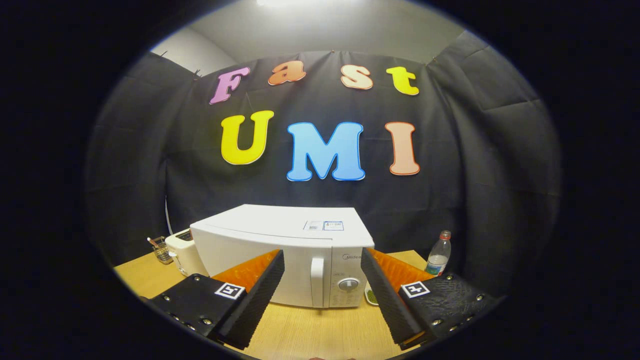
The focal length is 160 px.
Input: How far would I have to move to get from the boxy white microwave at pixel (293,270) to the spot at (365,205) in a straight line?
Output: The distance is about 50.4 centimetres.
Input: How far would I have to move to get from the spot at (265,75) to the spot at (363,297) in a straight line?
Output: The distance is about 124.1 centimetres.
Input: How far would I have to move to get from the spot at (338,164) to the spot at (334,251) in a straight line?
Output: The distance is about 51.9 centimetres.
